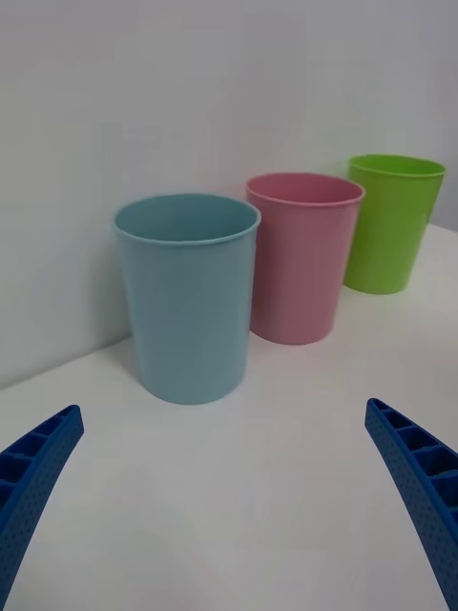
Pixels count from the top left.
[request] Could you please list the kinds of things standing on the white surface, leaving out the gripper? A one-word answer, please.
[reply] Bins
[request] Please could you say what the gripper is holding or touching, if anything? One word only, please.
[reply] Nothing
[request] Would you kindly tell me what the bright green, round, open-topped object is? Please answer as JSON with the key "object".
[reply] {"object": "bin"}
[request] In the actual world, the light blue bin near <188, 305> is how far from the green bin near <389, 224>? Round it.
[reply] 43 cm
